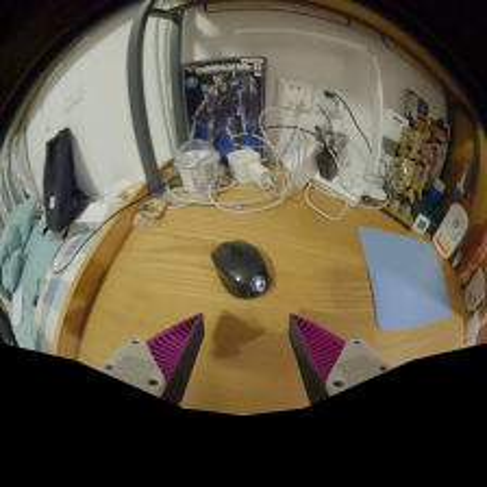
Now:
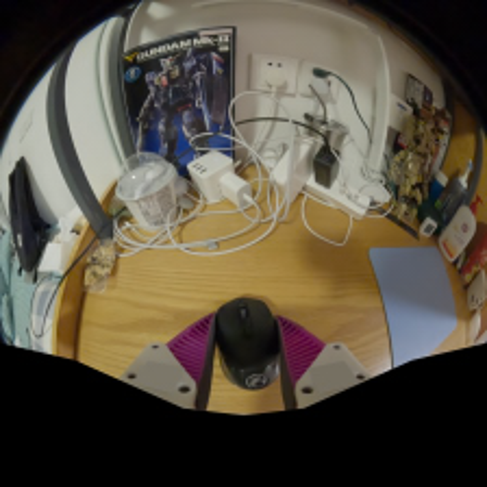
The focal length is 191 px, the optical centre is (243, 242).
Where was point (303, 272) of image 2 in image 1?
[301, 230]
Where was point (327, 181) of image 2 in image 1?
[327, 175]
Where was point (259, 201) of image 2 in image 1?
[277, 186]
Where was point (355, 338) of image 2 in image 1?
[338, 281]
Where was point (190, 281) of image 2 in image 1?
[219, 225]
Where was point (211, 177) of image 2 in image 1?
[244, 163]
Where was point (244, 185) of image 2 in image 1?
[266, 171]
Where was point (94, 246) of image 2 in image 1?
[148, 198]
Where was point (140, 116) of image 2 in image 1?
[195, 115]
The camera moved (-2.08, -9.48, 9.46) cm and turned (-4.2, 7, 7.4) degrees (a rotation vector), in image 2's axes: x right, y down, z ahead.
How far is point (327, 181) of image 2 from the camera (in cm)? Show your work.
Same point in image 1: (327, 175)
Lens distortion: too large to triangulate
Depth ≈ 27.8 cm
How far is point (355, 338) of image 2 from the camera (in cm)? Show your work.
Same point in image 1: (338, 281)
Lens distortion: too large to triangulate
Depth ≈ 17.9 cm
